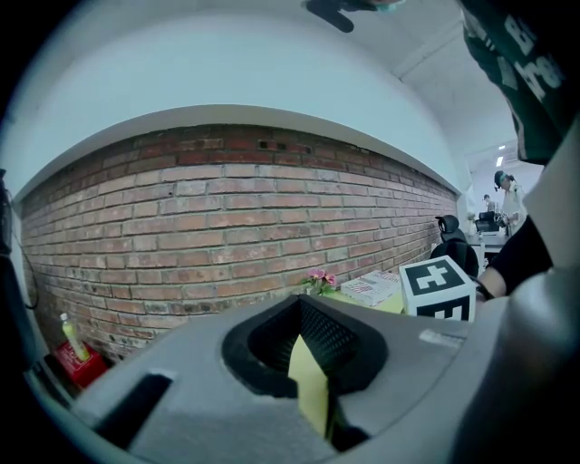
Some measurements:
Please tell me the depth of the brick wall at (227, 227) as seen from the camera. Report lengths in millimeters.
431 mm from the camera.
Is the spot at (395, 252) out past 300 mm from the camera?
yep
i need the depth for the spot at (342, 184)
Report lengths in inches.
Depth: 23.3 in.
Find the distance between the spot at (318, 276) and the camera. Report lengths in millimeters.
It's 409 mm away.
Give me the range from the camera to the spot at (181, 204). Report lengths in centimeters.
38.3 cm or so.
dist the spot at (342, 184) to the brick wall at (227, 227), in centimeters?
51.6 cm or so.
